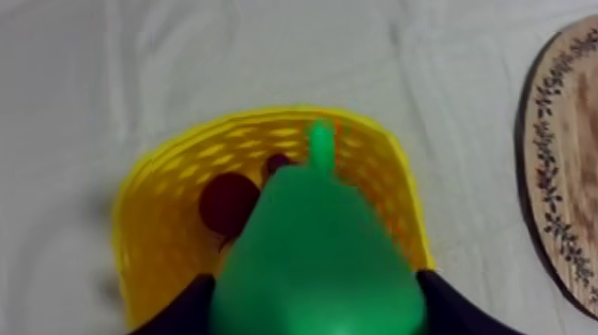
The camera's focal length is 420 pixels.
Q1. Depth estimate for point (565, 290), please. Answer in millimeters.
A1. approximately 307 millimeters

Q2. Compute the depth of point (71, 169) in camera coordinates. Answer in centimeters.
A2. approximately 37.6 centimeters

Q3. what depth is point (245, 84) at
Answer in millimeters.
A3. approximately 366 millimeters

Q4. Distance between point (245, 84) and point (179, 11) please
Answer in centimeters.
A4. approximately 11.3 centimeters

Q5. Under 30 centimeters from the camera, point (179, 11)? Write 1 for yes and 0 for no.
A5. 0

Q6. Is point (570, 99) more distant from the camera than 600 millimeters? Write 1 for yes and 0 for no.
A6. 0

